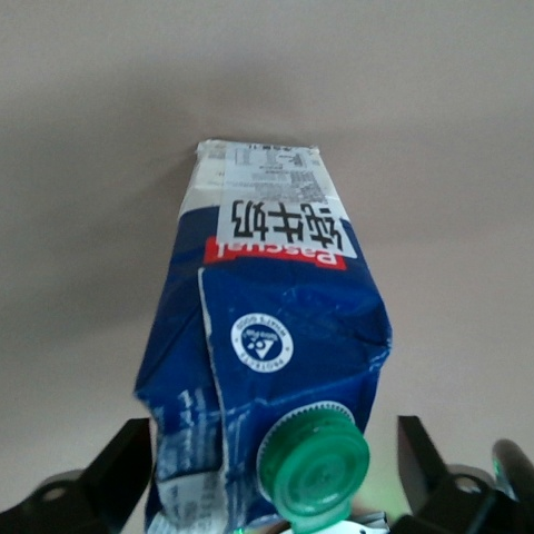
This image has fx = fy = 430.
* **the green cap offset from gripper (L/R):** right 13 millimeters
